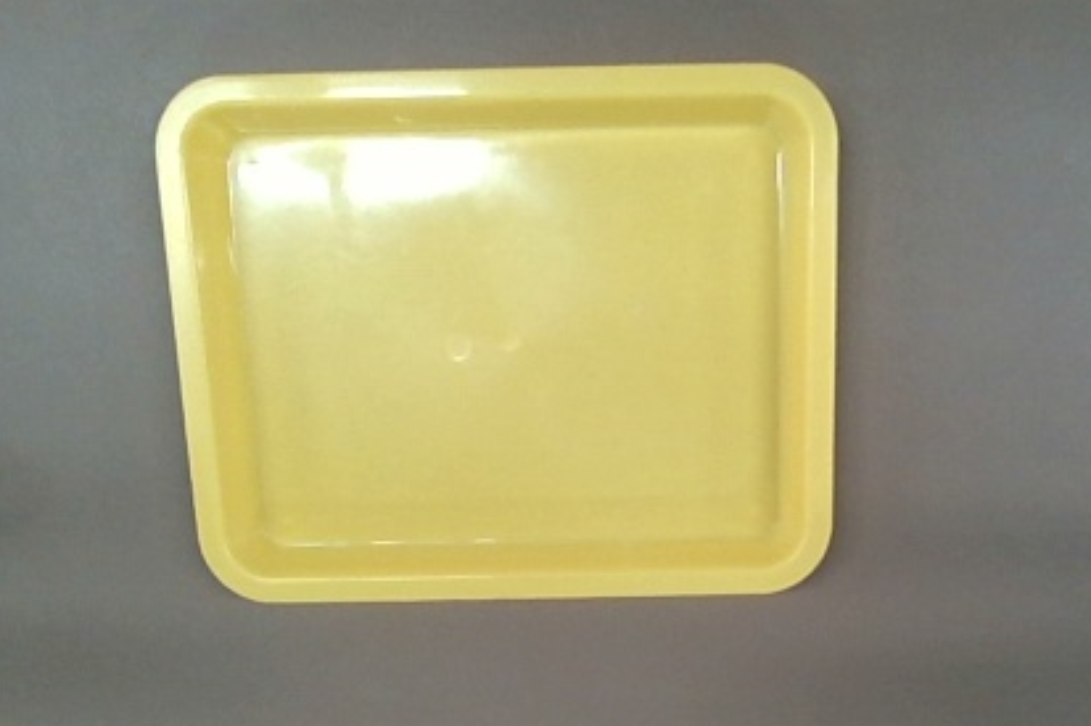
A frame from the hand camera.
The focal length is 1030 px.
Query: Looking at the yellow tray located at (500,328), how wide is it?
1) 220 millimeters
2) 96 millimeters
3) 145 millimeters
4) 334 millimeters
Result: 4
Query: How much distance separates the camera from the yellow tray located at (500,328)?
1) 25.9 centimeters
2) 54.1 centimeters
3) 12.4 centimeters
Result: 2
